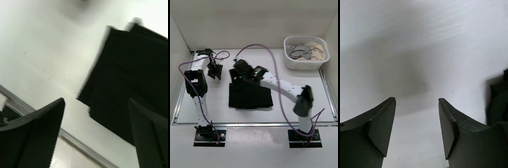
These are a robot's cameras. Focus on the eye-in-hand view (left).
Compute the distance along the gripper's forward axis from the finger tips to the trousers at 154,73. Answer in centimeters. 12.3 cm.
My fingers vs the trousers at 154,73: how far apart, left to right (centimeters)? Right by 11.7 cm.
